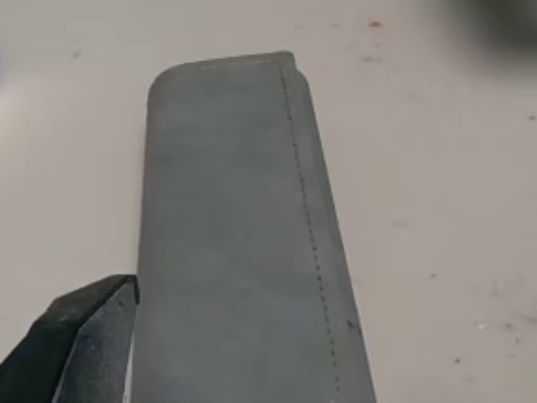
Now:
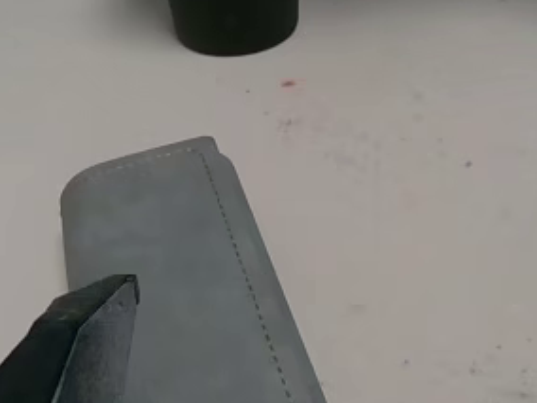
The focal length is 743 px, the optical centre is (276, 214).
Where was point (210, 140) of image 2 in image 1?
[290, 56]
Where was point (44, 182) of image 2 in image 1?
[140, 73]
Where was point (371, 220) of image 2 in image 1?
[428, 152]
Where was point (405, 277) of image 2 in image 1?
[449, 205]
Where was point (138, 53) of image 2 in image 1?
out of view
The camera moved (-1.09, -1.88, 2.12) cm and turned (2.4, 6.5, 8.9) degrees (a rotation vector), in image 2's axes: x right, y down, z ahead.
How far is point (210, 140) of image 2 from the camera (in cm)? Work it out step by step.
Same point in image 1: (290, 56)
Lens distortion: small
Corrected for the turn = (290, 56) rotated by (-2.4, -6.5, -8.9) degrees = (184, 94)
Parallax in y = 94 − 140 = -46 px
Pixels from centre = 94 − 214 = -120 px
Depth = (focal length × move down − pixels from centre × move ahead) / parallax = (743 × (-1.88) − (-120) × 2.12) / (-46) = (-1396.84 − (-254.4)) / (-46) = -1142.44 / (-46) = 24.8 cm
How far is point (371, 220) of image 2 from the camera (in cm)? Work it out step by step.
Same point in image 1: (428, 152)
Lens distortion: small
Corrected for the turn = (428, 152) rotated by (-2.4, -6.5, -8.9) degrees = (333, 168)
Parallax in y = 168 − 220 = -52 px
Pixels from centre = 168 − 214 = -46 px
Depth = (focal length × move down − pixels from centre × move ahead) / parallax = (743 × (-1.88) − (-46) × 2.12) / (-52) = (-1396.84 − (-97.52)) / (-52) = -1299.32 / (-52) = 25.0 cm
